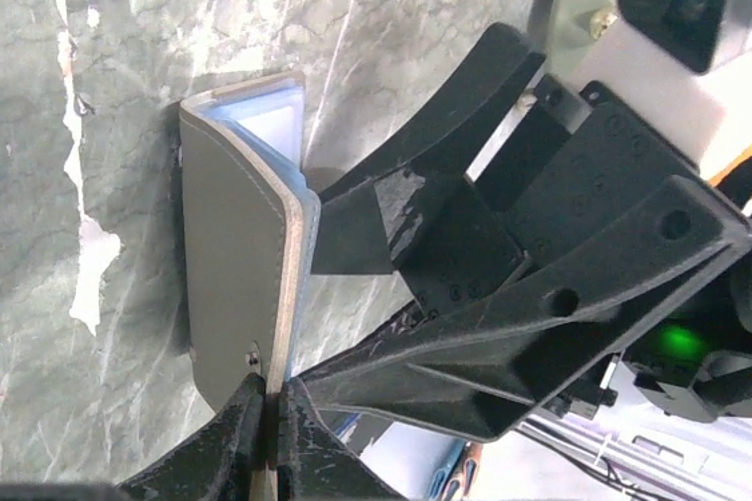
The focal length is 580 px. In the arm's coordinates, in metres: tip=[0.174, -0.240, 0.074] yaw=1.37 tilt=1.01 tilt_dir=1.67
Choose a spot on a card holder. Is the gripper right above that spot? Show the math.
Card holder: pixel (231, 257)
Going straight down, the gripper lands at: (94, 293)
Gap right in the picture ≈ 0.016 m
Gap up in the picture ≈ 0.021 m
Picture right, in the arm's axes = (cos(yaw), sin(yaw)) = (cos(1.37), sin(1.37)) = (0.199, 0.980)
Picture up, in the arm's axes = (-sin(yaw), cos(yaw)) = (-0.980, 0.199)
Move = gap right * picture right + gap up * picture up = 0.016 * (0.199, 0.980) + 0.021 * (-0.980, 0.199) = (-0.017, 0.020) m
Target = tip + move = (0.174, -0.240) + (-0.017, 0.020) = (0.157, -0.220) m
Distance to move = sqrt((-0.017)^2 + 0.020^2) = 0.026 m
Lined up (within 0.02 m)? 0.026 >= 0.02, so no
